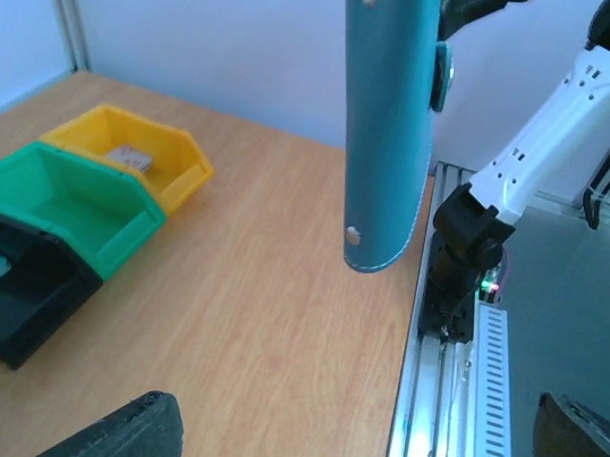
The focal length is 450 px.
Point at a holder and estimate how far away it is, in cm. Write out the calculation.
Position in the image: (389, 128)
Endpoints: (346, 132), (432, 132)
Apparent span = 432 - 346 = 86 px
Physical span ≈ 2.7 cm
Depth = focal length * physical span / apparent span = 450 * 2.7 / 86 = 14.1 cm
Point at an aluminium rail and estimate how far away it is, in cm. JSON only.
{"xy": [448, 423], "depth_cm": 48.2}
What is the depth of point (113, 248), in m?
0.505
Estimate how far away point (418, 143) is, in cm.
13.8
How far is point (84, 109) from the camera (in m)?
0.748
